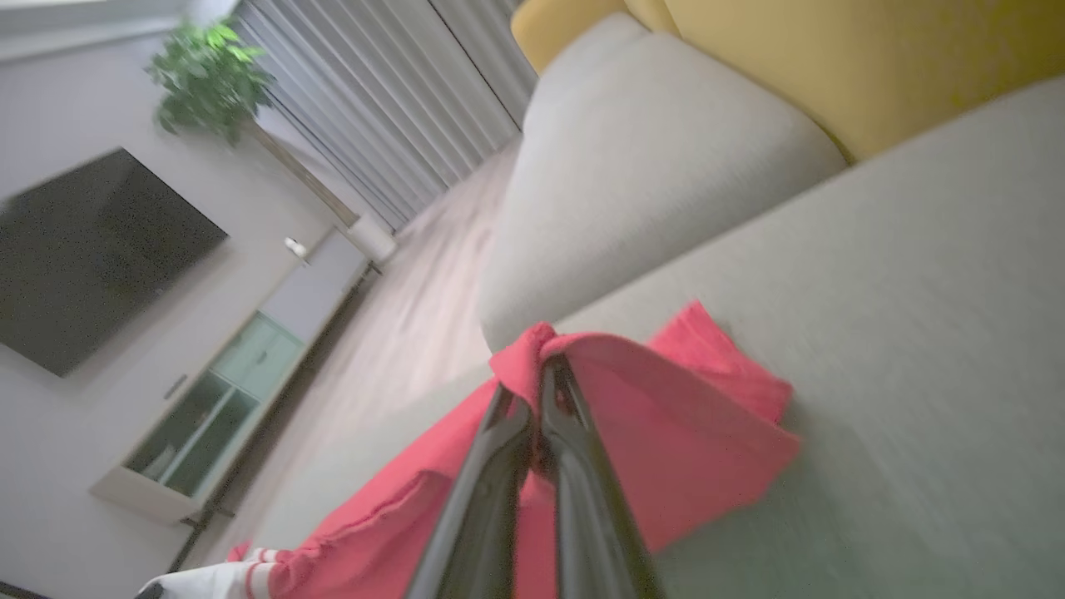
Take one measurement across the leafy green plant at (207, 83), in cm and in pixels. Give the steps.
Actual size ≈ 78.6 cm
Endpoints: (168, 131), (242, 42)
Size in the image = √((242 − 168)² + (131 − 42)²) = 116 px
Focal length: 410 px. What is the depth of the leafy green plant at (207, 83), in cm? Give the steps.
Distance = focal length × actual size / size in the image = 410 × 78.6 / 116 = 277.8 cm
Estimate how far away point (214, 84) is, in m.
2.627
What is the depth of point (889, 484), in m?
0.178
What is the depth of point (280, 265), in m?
2.933
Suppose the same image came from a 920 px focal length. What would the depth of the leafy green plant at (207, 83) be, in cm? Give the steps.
Distance = focal length × actual size / size in the image = 920 × 78.6 / 116 = 623.4 cm
